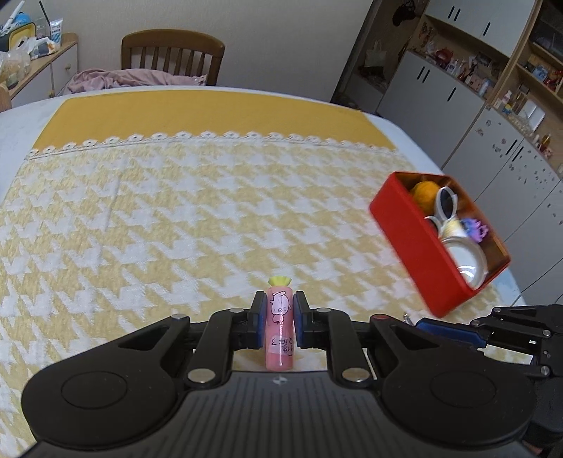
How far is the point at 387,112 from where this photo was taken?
7.679 feet

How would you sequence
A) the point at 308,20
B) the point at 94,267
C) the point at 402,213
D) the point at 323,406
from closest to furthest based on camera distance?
the point at 323,406, the point at 94,267, the point at 402,213, the point at 308,20

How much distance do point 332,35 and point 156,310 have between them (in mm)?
1366

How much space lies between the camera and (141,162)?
28.5 centimetres

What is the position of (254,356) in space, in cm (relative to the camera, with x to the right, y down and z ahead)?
(-2.0, 9.6, 19.1)

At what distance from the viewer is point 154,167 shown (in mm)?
286

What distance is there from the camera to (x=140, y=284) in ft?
0.654

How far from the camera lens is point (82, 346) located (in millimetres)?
149

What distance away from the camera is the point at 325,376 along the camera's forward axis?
0.201ft

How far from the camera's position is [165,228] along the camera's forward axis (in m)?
0.241

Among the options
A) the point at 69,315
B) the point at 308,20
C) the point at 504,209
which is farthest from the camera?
the point at 504,209

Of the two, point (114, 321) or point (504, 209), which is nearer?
point (114, 321)

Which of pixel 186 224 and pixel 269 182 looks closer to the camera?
pixel 186 224

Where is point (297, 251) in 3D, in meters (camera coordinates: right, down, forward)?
(0.019, 0.017, 0.270)

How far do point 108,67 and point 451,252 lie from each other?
128.3 cm

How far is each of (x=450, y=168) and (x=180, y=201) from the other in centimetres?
224.5

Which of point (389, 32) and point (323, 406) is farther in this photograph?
point (389, 32)

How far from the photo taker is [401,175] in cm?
32.3

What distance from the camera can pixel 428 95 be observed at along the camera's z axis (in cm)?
184.8

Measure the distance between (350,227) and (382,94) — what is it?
270.7cm

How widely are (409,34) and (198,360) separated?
3.289 meters

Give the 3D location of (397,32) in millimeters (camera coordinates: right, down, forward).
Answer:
(1372, -2347, 2151)
